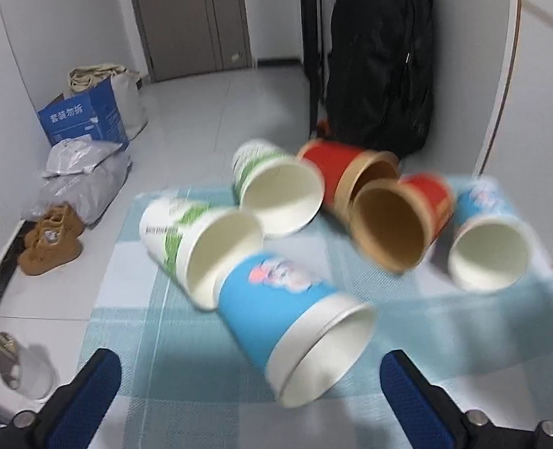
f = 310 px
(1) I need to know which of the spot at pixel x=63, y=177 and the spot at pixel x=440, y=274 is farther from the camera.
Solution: the spot at pixel x=63, y=177
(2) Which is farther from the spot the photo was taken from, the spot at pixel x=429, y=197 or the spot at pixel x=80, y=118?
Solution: the spot at pixel x=80, y=118
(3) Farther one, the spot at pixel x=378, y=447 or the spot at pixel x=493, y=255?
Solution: the spot at pixel x=493, y=255
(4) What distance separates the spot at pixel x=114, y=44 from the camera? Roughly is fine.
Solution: 169 cm
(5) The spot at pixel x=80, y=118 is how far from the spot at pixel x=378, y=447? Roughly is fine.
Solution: 137 cm
